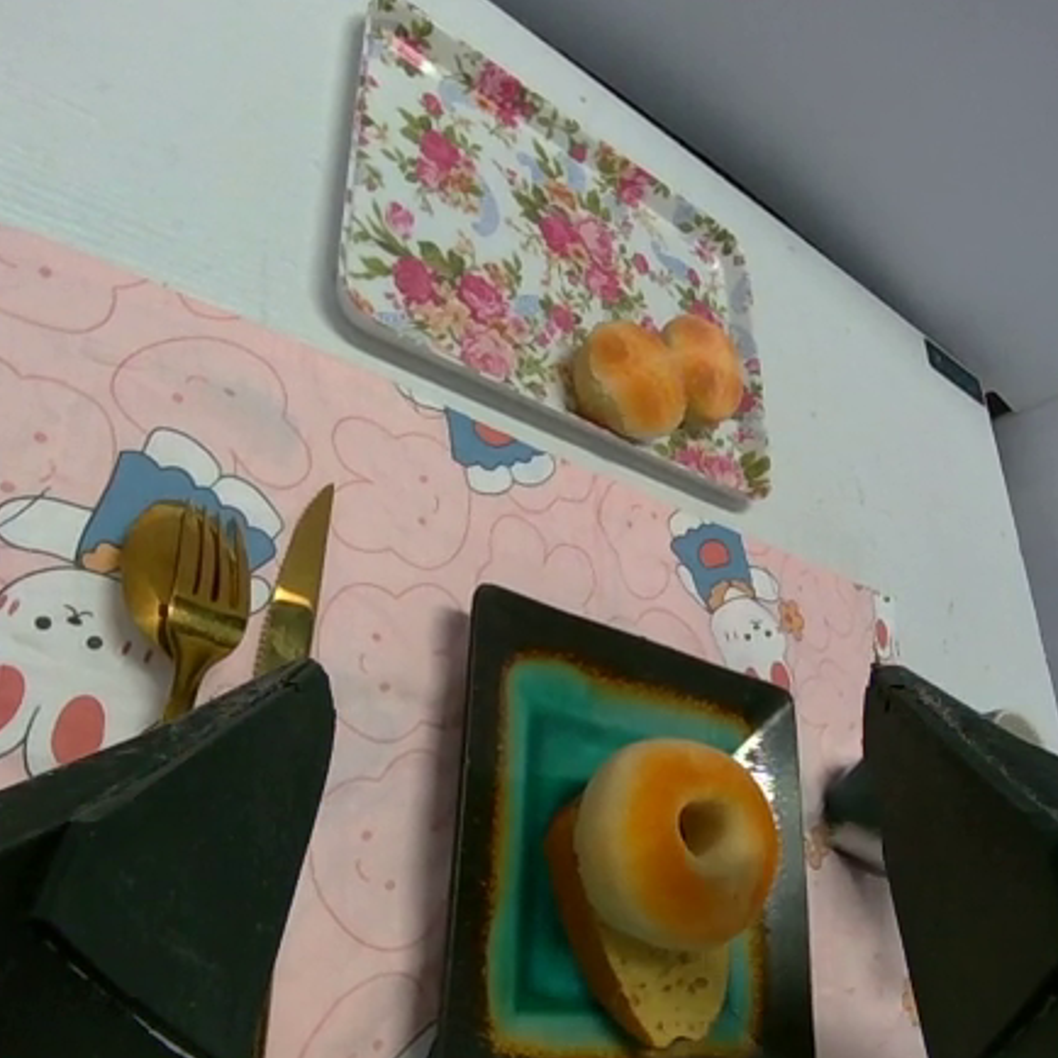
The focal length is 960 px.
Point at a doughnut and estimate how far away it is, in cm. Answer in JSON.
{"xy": [676, 825], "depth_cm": 36.8}
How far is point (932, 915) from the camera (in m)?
0.114
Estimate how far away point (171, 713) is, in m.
0.307
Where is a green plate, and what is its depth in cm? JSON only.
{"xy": [566, 688], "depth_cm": 42.7}
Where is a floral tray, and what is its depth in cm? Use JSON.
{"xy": [503, 232], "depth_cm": 51.5}
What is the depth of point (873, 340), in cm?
82.0
